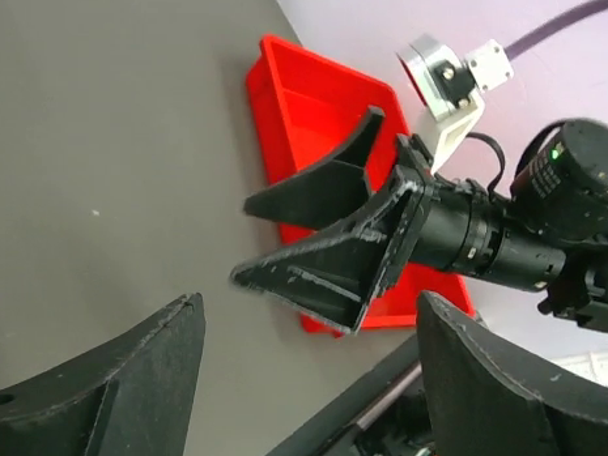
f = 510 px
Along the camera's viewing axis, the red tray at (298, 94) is 85.1 centimetres out.
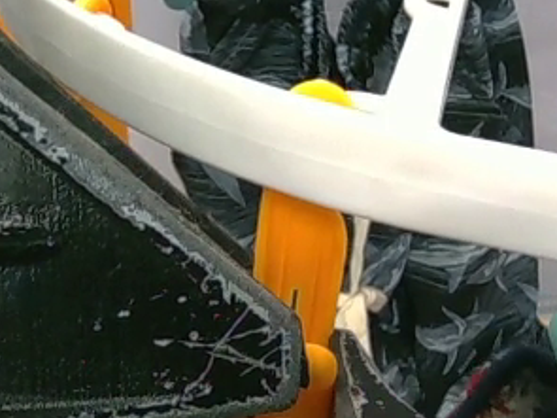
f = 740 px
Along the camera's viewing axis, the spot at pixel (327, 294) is 11.7 centimetres out.
